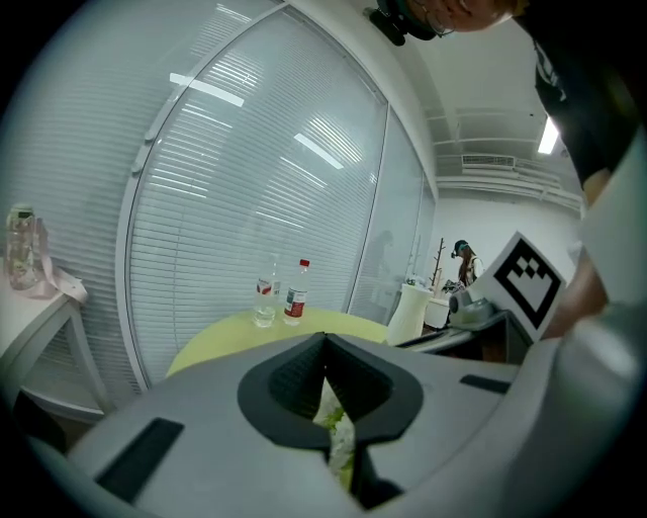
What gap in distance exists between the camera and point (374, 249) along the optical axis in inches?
42.71

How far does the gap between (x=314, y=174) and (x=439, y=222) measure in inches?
112.92

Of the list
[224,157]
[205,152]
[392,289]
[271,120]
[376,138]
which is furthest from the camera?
[392,289]

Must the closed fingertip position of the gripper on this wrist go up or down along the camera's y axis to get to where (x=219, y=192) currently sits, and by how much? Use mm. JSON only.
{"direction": "up", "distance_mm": 271}

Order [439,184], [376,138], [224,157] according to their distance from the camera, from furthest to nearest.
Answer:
[439,184] → [376,138] → [224,157]

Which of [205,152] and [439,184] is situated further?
[439,184]

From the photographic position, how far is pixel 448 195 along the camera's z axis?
7.758ft

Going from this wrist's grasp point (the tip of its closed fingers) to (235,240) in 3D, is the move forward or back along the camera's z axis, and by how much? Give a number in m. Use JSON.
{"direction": "forward", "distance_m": 0.386}

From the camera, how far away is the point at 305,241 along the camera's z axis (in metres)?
0.70

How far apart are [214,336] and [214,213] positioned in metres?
0.37

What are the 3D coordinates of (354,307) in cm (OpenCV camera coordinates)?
(22.8, 34.7, 105.0)

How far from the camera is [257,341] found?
1.184ft

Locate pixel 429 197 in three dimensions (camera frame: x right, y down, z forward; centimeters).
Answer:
(168.2, -96.2, 202.6)

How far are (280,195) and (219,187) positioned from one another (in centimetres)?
23.0

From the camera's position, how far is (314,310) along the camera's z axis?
70.0 cm

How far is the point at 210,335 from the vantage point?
0.32 metres

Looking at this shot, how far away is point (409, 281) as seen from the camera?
169.3 centimetres

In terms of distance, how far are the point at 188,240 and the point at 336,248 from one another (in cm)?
68.1

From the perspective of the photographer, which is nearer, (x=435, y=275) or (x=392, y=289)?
(x=392, y=289)

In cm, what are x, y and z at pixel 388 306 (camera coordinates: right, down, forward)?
(71.6, 51.4, 153.5)

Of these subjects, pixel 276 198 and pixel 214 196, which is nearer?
pixel 214 196

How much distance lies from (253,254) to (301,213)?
27.3 centimetres

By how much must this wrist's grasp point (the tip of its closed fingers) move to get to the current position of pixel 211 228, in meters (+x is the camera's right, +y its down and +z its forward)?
(-0.373, -0.154, 0.324)

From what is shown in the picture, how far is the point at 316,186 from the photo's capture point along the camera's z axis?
0.68 meters

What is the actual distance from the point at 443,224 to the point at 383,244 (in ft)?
7.24

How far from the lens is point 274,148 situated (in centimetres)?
50.4

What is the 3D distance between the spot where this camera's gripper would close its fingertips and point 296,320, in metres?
0.44
